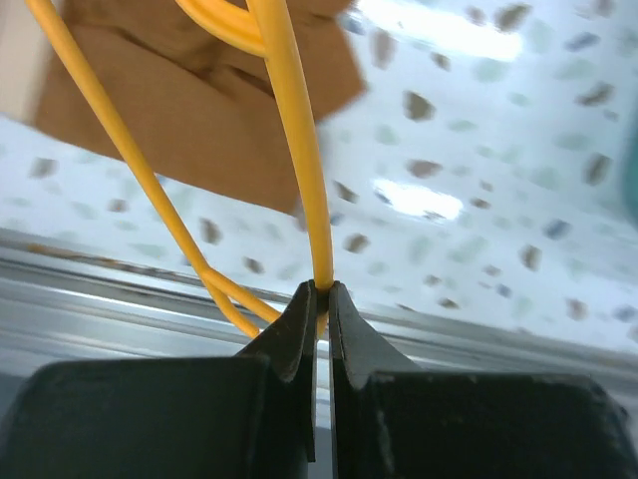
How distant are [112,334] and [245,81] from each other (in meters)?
0.222

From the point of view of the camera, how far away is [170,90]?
8.65 inches

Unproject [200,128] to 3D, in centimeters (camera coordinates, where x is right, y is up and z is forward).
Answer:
(-7.4, 6.9, 23.1)

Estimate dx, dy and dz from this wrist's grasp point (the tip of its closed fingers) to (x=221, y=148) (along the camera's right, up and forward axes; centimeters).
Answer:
(-6.2, 7.7, 8.7)

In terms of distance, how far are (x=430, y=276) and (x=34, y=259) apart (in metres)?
0.290

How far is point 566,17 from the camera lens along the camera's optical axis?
0.730 ft

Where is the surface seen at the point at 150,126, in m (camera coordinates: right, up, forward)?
(-0.107, 0.072, 0.236)

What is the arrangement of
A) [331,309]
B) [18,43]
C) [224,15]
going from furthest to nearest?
[18,43] → [331,309] → [224,15]

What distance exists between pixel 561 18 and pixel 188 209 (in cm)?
25.6

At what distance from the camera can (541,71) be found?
0.234m

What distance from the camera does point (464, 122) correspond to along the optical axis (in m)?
0.245

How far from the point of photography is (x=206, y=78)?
21.8 centimetres

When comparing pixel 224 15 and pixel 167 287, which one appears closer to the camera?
pixel 224 15

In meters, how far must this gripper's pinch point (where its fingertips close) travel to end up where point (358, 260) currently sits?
0.136

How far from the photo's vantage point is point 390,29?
0.737ft

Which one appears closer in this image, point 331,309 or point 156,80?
point 331,309

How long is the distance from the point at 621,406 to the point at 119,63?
457 mm

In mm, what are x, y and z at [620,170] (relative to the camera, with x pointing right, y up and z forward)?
(195, 50, 258)

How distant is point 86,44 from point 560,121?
28.6cm

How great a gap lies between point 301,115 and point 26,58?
217mm

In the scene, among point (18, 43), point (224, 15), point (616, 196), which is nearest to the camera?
point (224, 15)

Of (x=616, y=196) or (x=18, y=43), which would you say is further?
(x=616, y=196)

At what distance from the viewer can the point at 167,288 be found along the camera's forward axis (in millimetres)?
292

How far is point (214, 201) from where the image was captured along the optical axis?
0.868ft

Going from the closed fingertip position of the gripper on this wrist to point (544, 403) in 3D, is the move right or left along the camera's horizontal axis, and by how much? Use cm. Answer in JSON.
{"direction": "right", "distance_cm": 1.9}

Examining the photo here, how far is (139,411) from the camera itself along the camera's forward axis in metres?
0.031

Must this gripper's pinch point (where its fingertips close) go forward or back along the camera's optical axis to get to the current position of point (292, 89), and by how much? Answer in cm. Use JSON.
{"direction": "back", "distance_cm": 5.5}
